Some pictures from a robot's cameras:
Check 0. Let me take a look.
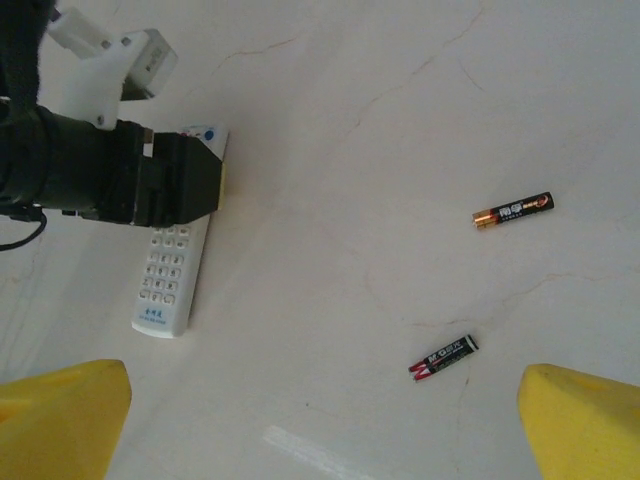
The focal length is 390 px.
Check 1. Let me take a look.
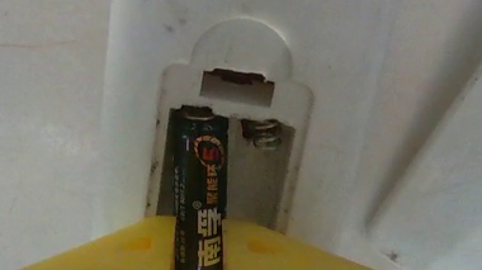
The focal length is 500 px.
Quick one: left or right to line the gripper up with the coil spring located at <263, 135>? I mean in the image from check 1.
Right.
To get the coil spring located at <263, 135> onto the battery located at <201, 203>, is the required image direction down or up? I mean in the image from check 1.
Down.
